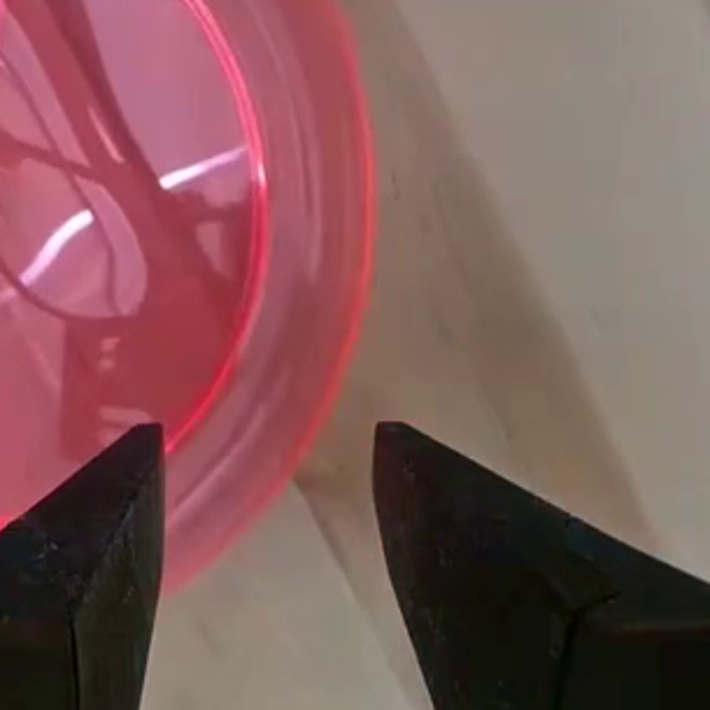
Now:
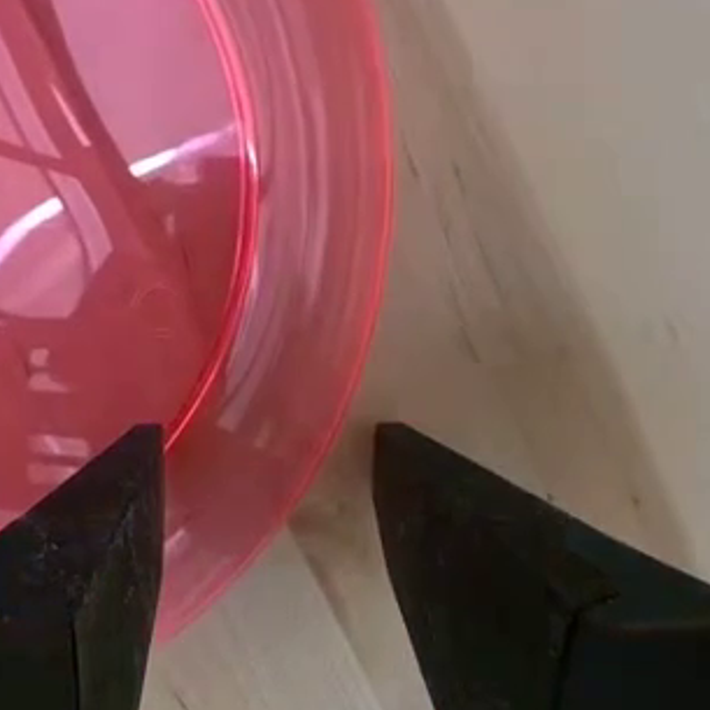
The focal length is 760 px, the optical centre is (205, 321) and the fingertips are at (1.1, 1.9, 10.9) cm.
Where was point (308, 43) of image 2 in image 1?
[304, 76]
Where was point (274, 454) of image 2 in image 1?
[280, 424]
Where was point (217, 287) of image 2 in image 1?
[234, 283]
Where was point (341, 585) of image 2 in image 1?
[340, 532]
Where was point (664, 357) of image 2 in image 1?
[613, 344]
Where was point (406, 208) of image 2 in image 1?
[386, 211]
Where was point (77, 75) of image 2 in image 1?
[115, 102]
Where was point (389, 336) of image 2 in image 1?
[378, 327]
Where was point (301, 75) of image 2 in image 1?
[295, 99]
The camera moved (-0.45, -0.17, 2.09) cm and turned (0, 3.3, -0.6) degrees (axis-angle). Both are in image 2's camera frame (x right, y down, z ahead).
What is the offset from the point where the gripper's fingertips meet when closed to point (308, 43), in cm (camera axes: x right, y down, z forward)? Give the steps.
Match in image 1: (304, 76)
Lens distortion: small
With the camera's turn undone = (304, 76) rotated by (0, -3.3, 0.6) degrees = (262, 78)
Shift in x = 262 - 308 = -46 px
Pixels from centre = 262 - 205 = 57 px
Depth = (focal length * move right - pixels from centre * move ahead) / shift = (760 * (-0.45) - 57 * 2.09) / (-46) = (-342 - 119.13) / (-46) = -461.13 / (-46) = 10.0 cm
Right of the camera = (x - centre x) * depth / focal length = (308 - 205) * 10.0 / 760 = 1.4 cm
Down from the camera = (y - centre y) * depth / focal length = (43 - 321) * 10.0 / 760 = -3.7 cm
Offset = (right, down, depth) - fingertips = (1.4, -3.7, 10.0) - (1.1, 1.9, 10.9) = (0.3, -5.6, -0.9) cm
Between the fingers? no
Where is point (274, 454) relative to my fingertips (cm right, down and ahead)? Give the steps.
Match in image 1: (280, 424)
Lens distortion: small
With the camera's turn undone = (280, 424) rotated by (0, -3.3, 0.6) degrees = (235, 424)
Shift in x = 235 - 274 = -39 px
Pixels from centre = 235 - 205 = 30 px
Depth = (focal length * move right - pixels from centre * move ahead) / shift = (760 * (-0.45) - 30 * 2.09) / (-39) = (-342 - 62.7) / (-39) = -404.7 / (-39) = 10.4 cm
Right of the camera = (x - centre x) * depth / focal length = (274 - 205) * 10.4 / 760 = 0.9 cm
Down from the camera = (y - centre y) * depth / focal length = (454 - 321) * 10.4 / 760 = 1.8 cm
Offset = (right, down, depth) - fingertips = (0.9, 1.8, 10.4) - (1.1, 1.9, 10.9) = (-0.2, -0.1, -0.5) cm
Between the fingers? yes
